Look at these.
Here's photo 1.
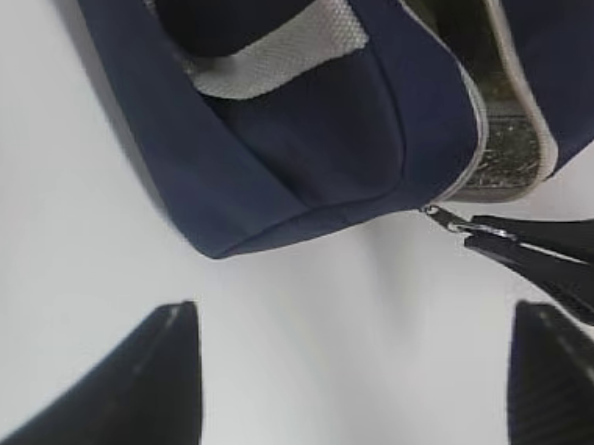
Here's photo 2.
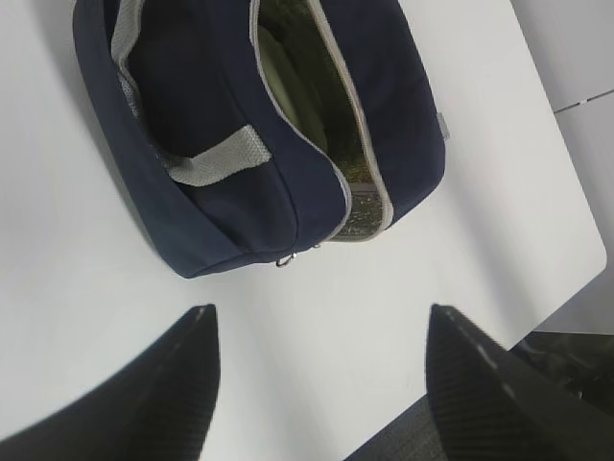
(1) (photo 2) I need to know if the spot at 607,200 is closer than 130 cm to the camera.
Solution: yep
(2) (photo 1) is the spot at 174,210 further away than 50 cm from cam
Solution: nope
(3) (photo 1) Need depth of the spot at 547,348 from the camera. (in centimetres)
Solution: around 10.1 cm
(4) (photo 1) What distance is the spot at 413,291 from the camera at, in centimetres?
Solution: around 48.6 cm
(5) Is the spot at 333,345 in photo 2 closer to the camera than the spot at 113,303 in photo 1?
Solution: nope
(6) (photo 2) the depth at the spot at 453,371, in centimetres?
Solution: around 9.9 cm
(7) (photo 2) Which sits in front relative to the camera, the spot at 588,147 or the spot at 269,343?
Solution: the spot at 269,343
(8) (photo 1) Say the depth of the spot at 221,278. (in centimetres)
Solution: around 43.6 cm
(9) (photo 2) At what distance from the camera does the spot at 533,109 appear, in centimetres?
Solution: around 67.7 cm
